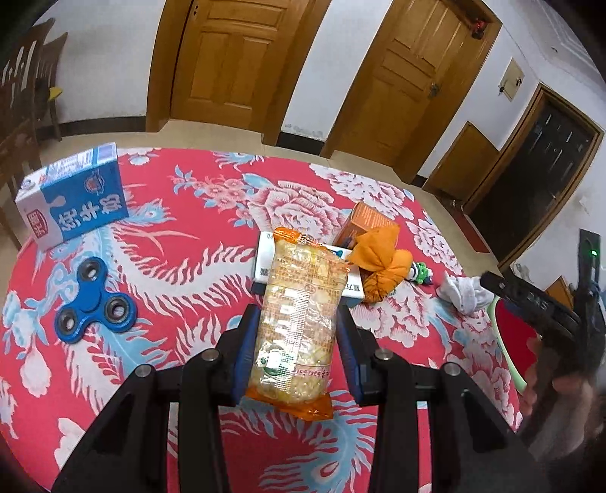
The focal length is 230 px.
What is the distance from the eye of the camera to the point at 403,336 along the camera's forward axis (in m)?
0.19

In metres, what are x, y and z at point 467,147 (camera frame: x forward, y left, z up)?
(1.664, -1.622, 1.004)

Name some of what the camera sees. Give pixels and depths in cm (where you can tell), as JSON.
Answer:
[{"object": "blue fidget spinner", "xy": [93, 303]}, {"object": "crumpled white tissue", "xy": [464, 294], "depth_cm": 21.8}, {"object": "flat white box", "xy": [265, 262]}, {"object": "orange carton", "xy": [364, 224], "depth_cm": 20.1}, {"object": "red floral cloth", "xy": [197, 266], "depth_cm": 17.1}]

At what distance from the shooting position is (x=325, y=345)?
0.354 ft

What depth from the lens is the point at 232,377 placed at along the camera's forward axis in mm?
70

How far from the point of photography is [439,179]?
6.498 ft

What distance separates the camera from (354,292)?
0.18 m

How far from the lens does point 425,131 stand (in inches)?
66.70

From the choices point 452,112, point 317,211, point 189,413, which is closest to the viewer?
point 189,413

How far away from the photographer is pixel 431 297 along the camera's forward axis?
236 millimetres

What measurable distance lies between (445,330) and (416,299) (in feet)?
0.17

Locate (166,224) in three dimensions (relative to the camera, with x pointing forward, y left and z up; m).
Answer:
(0.186, 0.121, 0.024)

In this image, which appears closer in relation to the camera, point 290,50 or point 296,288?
point 296,288

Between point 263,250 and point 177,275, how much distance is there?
70 millimetres

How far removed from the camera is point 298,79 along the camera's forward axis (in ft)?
3.95

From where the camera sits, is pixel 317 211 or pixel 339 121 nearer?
pixel 317 211

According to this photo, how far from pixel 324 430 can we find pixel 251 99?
6.043 ft

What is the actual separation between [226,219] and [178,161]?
0.401ft
